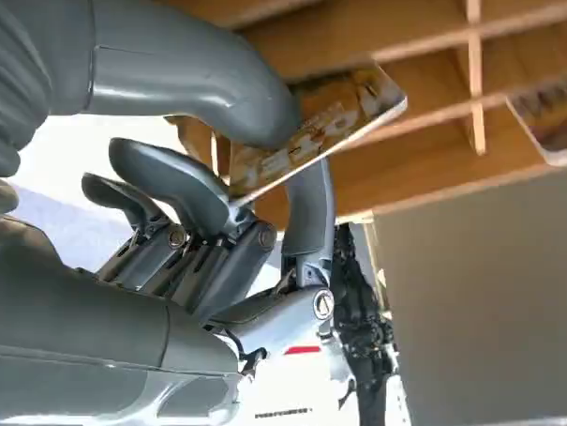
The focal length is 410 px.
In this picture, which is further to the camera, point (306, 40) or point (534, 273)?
point (534, 273)

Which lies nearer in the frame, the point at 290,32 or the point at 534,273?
the point at 290,32

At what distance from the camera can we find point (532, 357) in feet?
0.755

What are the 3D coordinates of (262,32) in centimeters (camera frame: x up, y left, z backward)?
(6.0, 0.7, -13.7)

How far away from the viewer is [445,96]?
0.139 metres

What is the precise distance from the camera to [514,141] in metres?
0.151

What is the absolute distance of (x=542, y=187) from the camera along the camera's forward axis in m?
0.278

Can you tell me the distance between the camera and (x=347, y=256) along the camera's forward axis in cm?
227.3

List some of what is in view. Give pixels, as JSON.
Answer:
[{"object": "yellow patterned card", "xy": [325, 121]}]

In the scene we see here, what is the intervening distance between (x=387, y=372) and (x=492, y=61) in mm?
2074

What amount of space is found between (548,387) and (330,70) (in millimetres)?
217

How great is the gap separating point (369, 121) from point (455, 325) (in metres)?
0.194

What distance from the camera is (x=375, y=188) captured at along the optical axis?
16.9cm

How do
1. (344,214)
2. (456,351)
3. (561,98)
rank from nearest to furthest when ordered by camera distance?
(561,98) < (344,214) < (456,351)

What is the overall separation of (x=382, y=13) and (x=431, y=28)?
0.63 inches

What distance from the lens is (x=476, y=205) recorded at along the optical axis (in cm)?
29.1

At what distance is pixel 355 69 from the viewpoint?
0.417 ft

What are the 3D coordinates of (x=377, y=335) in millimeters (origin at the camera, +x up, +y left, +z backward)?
(-632, -484, -2068)
